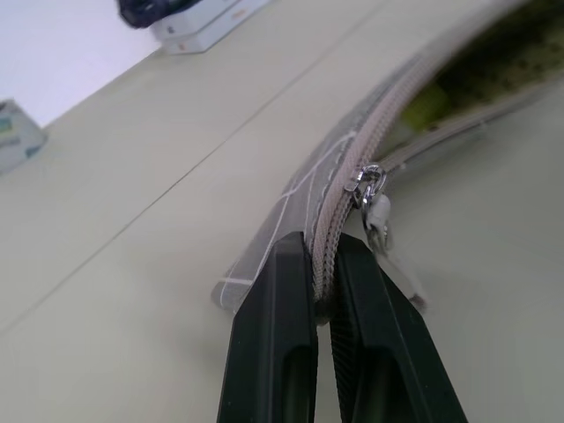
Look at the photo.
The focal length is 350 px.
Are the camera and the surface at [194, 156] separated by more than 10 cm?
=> yes
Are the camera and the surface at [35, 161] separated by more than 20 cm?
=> yes
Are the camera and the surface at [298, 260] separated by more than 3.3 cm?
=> yes
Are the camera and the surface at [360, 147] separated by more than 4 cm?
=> yes
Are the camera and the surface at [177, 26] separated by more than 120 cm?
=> no
